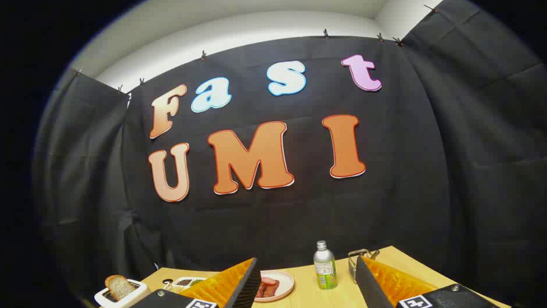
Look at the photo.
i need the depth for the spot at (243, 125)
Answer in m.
0.853
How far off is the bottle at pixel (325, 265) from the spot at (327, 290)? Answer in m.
0.127
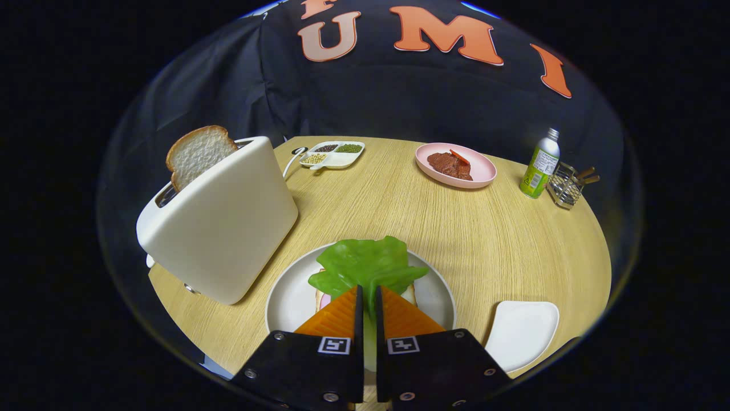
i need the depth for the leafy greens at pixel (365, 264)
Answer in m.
0.164
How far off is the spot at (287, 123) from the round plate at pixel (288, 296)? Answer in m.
0.964
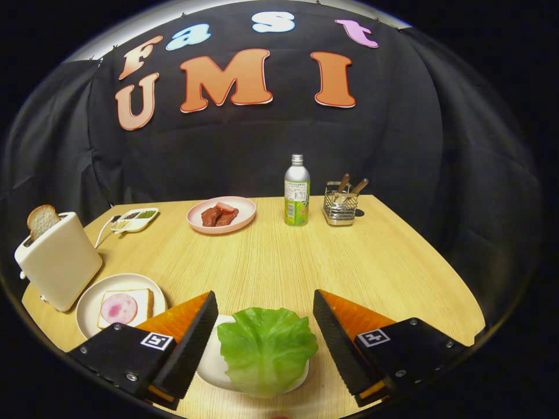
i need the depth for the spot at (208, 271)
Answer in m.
0.321
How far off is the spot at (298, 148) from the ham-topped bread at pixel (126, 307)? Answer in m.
0.718
